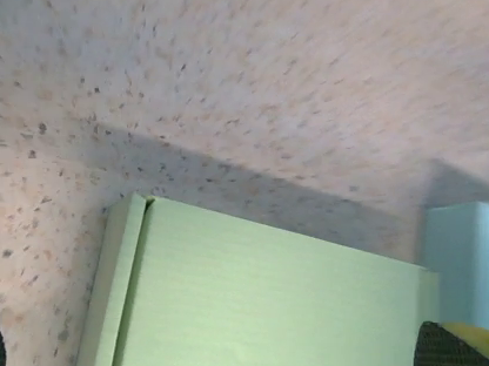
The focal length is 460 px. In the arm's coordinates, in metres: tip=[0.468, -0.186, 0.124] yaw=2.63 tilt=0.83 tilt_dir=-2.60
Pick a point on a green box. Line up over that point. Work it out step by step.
Green box: pixel (261, 341)
Where the gripper would land: (107, 316)
Error right in the image ≈ 0.058 m
Error up in the image ≈ -0.011 m
Image right, in the arm's axes = (cos(yaw), sin(yaw)) = (cos(2.63), sin(2.63)) = (-0.872, 0.490)
Image up, in the arm's axes = (-sin(yaw), cos(yaw)) = (-0.490, -0.872)
Move = error right × image right + error up × image up = 0.058 × (-0.872, 0.490) + (-0.011) × (-0.490, -0.872) = (-0.045, 0.038) m
Goal = tip + move = (0.468, -0.186) + (-0.045, 0.038) = (0.423, -0.148) m
Length of the move = √((-0.045)² + 0.038²) = 0.059 m
Lined up to begin with (within 0.02 m)? 0.059 ≥ 0.02, so no
